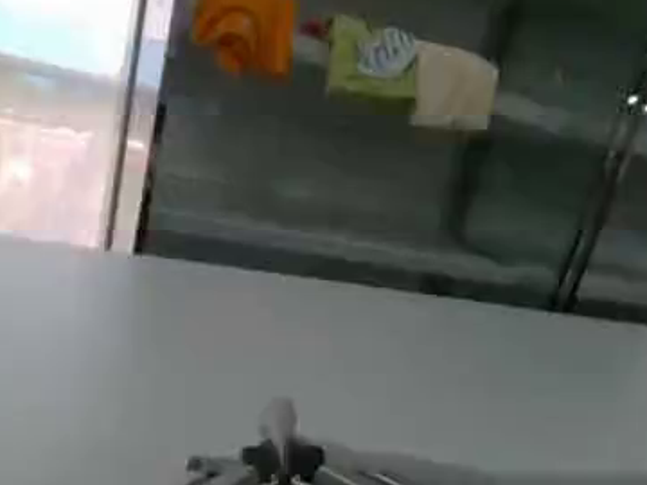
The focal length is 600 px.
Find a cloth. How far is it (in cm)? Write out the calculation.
Location: (245, 11)
Edge pixels: (195, 21), (293, 31)
Apparent span = √((293 − 195)² + (31 − 21)²) = 99 px
Actual span ≈ 18.0 cm
Depth = focal length × actual span / apparent span = 600 × 18.0 / 99 = 109.1 cm
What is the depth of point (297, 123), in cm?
151.8
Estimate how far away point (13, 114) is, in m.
1.54
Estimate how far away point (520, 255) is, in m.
1.45
